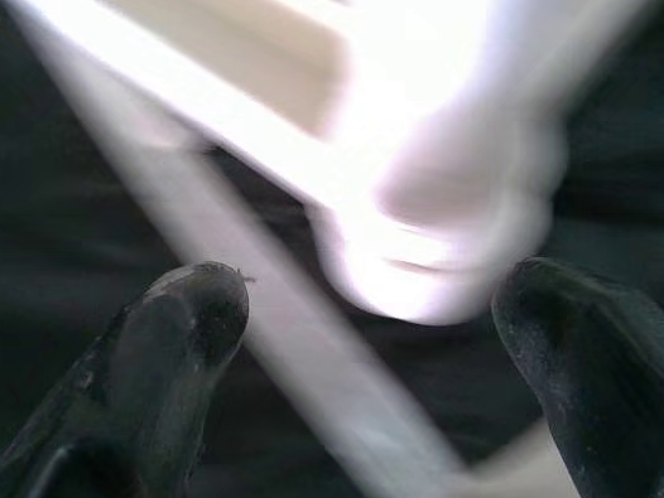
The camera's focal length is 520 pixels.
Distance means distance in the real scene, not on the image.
straight-line distance point <184, 391> to point <189, 309> - 0.012 m
point <601, 338> z distance from camera - 0.069 m
straight-line distance point <540, 308> to point <611, 391> - 0.020 m
true distance point <176, 426> to point <94, 387> - 0.013 m
point <94, 387> vs point <540, 308> farther - point <540, 308>
